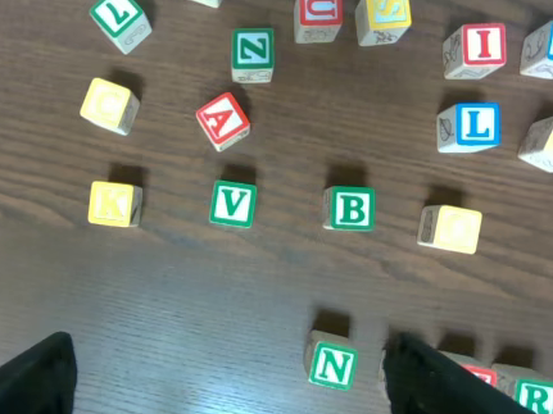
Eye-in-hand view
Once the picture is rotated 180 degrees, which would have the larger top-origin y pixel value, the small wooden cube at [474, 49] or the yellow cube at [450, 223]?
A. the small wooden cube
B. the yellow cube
A
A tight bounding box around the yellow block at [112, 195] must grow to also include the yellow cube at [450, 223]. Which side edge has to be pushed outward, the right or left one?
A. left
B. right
B
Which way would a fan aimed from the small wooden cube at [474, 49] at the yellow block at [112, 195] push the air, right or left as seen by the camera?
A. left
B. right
A
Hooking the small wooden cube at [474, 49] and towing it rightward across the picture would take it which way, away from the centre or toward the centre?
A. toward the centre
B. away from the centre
B
